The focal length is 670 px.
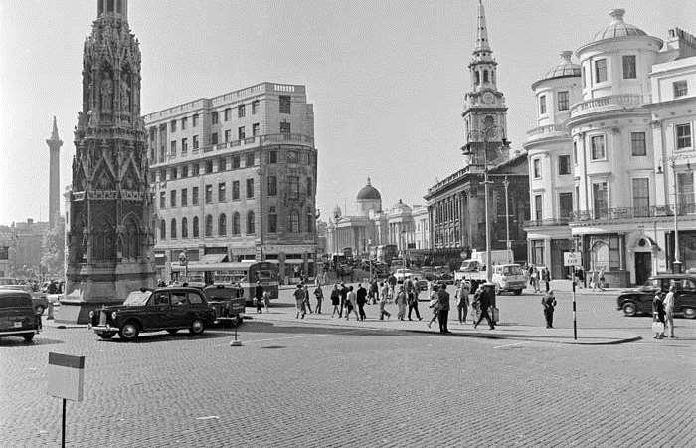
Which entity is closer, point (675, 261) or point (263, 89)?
point (675, 261)

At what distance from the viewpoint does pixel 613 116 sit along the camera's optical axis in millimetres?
48906

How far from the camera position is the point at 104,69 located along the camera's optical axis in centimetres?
3353

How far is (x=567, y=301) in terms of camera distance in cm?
3847

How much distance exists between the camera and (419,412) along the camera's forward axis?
11070 mm

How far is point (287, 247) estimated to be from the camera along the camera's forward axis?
248 ft

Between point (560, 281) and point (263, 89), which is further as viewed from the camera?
point (263, 89)

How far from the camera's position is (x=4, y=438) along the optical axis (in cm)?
979

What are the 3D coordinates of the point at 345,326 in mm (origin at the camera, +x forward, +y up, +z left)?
(27047, -4134, 101)

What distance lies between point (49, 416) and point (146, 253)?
23.2 m

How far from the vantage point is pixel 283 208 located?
2965 inches

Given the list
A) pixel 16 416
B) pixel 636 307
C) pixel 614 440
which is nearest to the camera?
pixel 614 440

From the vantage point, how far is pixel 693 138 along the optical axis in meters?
44.7

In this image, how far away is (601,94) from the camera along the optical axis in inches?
1991

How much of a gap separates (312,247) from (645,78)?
40.2 m

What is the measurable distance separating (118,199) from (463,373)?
916 inches

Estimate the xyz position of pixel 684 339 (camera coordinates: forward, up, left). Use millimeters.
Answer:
(20594, -3578, -10395)

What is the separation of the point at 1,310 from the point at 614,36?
45.3 m

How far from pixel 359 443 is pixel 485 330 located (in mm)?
15803

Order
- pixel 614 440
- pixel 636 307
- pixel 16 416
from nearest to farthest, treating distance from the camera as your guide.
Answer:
pixel 614 440, pixel 16 416, pixel 636 307

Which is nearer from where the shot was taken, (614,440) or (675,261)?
(614,440)

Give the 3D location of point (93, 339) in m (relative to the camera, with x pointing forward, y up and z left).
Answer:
(23.55, -4.09, 8.97)

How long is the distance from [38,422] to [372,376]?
21.9 feet
